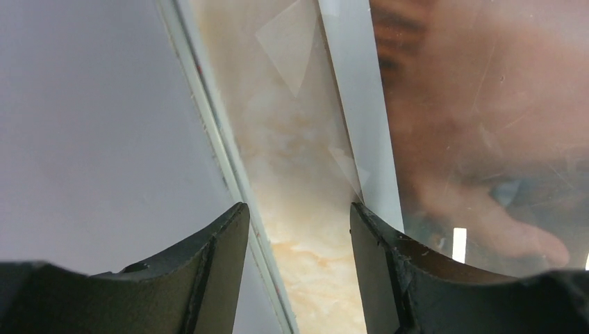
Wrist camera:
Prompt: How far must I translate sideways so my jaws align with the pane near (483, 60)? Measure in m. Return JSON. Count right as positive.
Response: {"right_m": 0.061}

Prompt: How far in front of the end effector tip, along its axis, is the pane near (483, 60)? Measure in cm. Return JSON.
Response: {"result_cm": 0.9}

